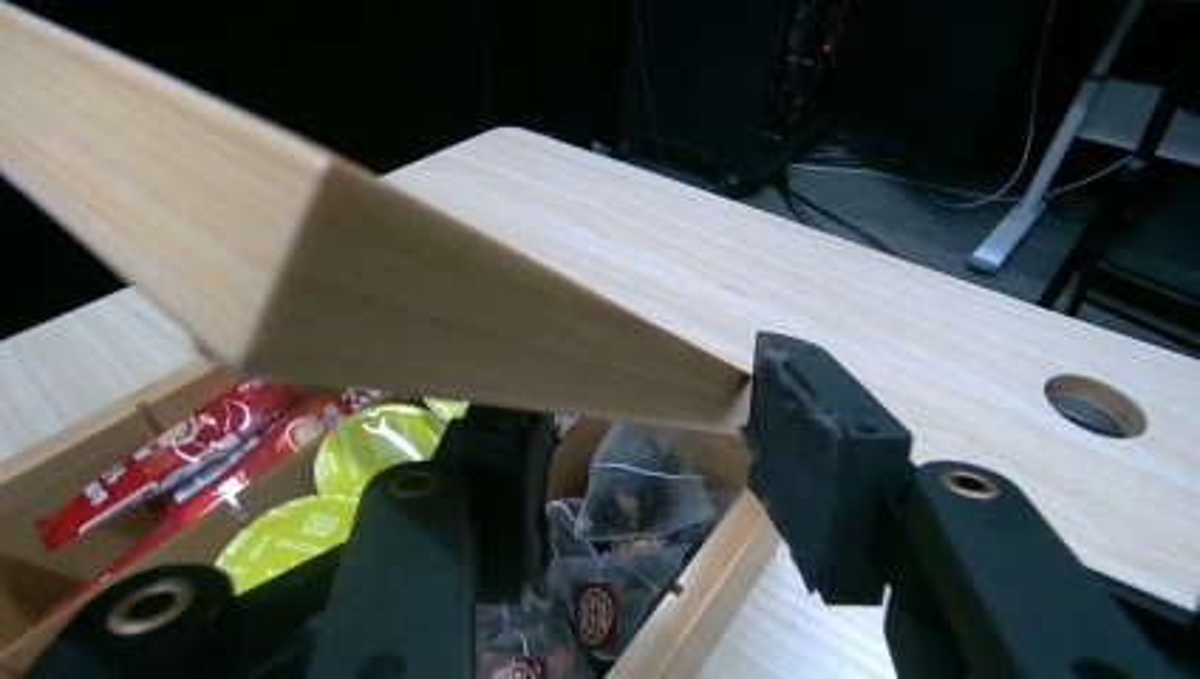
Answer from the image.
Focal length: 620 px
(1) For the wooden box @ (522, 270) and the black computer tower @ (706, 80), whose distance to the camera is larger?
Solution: black computer tower
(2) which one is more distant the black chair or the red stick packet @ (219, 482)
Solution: black chair
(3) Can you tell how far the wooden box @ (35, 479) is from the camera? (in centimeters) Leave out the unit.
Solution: 22.2
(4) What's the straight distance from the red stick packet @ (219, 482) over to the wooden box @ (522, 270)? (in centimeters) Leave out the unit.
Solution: 21.4
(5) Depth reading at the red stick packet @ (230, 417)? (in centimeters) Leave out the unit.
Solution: 23.5
